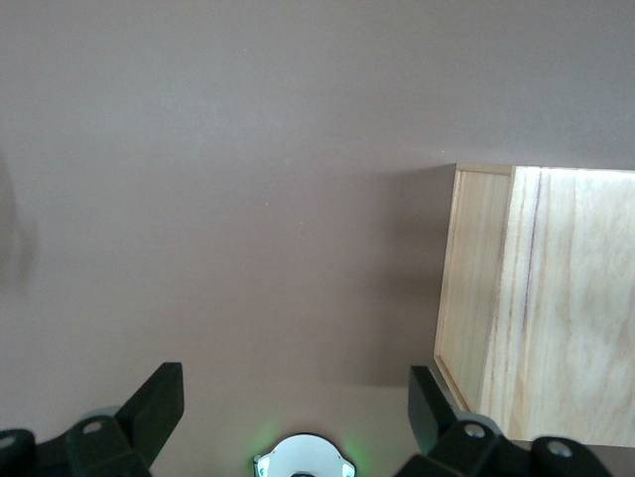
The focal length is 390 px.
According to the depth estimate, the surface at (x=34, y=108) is 637 millimetres from the camera.
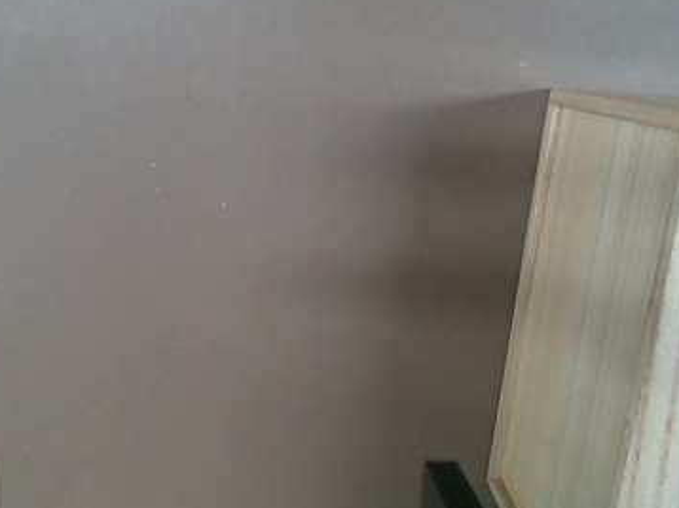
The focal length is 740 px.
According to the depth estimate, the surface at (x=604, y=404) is 477 millimetres from the camera.
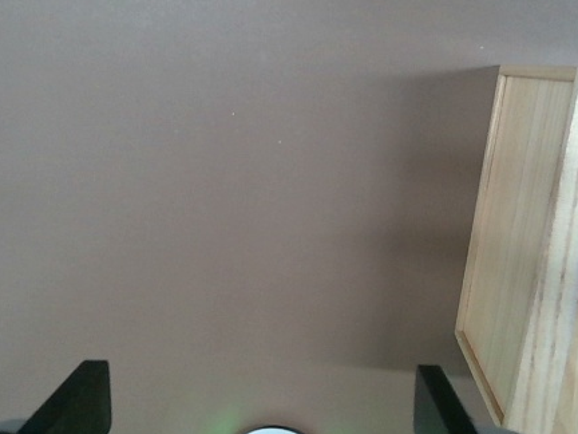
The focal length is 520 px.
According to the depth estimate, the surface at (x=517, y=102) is 540 millimetres from the camera.
